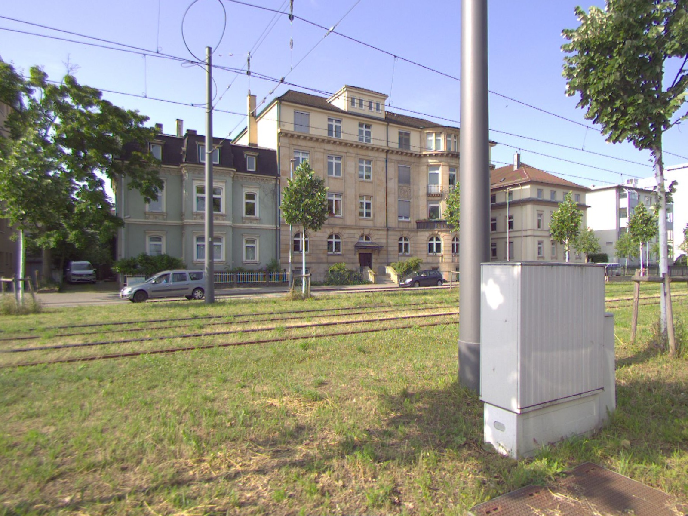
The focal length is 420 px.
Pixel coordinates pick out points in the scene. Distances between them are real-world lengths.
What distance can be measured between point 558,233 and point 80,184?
30.9m

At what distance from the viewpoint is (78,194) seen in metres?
27.0

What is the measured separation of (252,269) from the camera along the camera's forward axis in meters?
37.7

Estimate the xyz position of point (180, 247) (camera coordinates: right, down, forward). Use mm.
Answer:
(-13338, -841, 34766)

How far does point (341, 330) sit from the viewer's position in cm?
893

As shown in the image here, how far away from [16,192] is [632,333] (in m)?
16.7

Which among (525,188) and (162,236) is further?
(525,188)

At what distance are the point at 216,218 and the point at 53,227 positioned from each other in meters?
11.1

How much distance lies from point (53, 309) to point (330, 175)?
102 feet

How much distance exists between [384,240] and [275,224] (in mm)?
12188

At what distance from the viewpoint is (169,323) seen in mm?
9995

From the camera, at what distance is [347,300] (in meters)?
15.4

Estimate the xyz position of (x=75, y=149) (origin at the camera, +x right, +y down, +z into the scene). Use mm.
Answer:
(-18271, -7101, 29113)

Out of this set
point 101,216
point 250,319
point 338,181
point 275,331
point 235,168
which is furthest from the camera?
point 338,181

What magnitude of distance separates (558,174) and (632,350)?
214ft

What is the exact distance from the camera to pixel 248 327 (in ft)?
31.1

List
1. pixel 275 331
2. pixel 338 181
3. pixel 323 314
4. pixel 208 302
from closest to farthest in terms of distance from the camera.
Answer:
pixel 275 331, pixel 323 314, pixel 208 302, pixel 338 181

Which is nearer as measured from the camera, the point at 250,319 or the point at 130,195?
the point at 250,319

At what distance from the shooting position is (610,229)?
66.9 meters

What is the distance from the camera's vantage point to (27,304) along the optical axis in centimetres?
1383

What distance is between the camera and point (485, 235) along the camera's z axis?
15.8 ft

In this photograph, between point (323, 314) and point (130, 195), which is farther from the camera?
point (130, 195)

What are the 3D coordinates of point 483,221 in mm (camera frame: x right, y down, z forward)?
(1565, -394, 4727)
